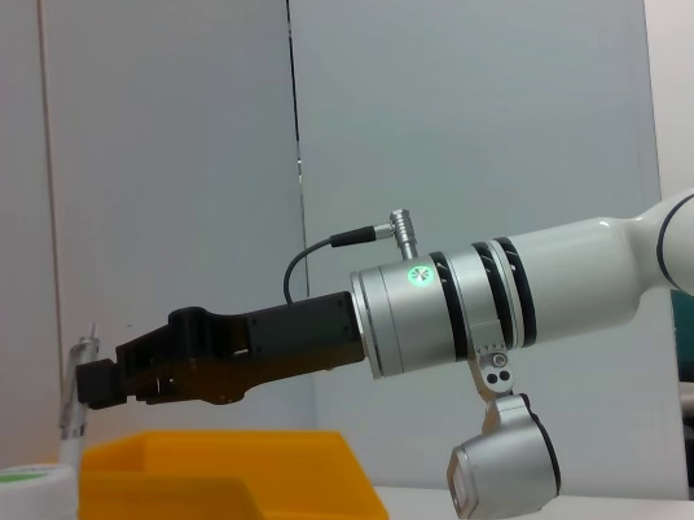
Q: For the log: distance between the bin at (225,497) and the bottle cap at (16,497)? (Unit: inches)
A: 10.1
Q: How much distance separates the camera from the surface at (369,172)? (Unit: inches)
A: 36.3
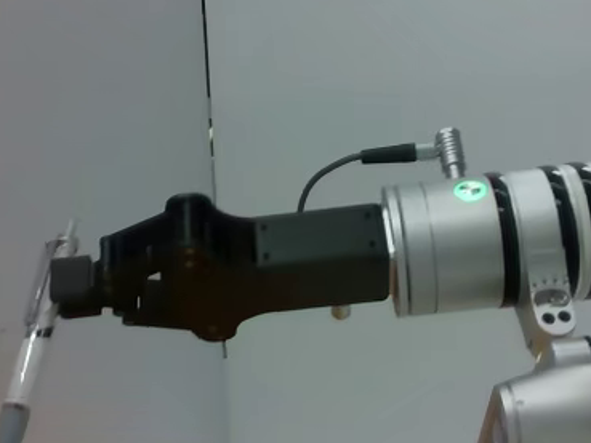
Q: For the log: distance between the surface at (32,51) and the surface at (210,162)? (Unit: inches)
A: 10.8
Q: How much distance separates the camera from the surface at (52,370)? (Unit: inches)
A: 27.0
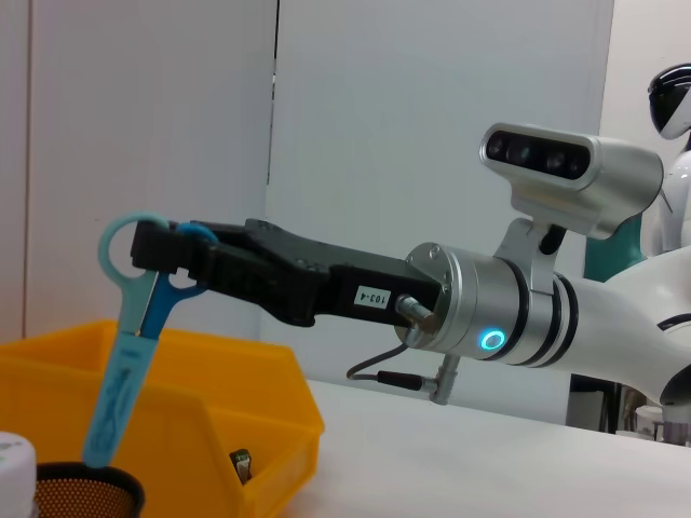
Q: For the log: distance between the surface at (533,50) and the surface at (73,92)? (Unit: inches)
A: 19.7
Q: How much distance separates the camera from the surface at (620,421)? (Unit: inches)
A: 90.8
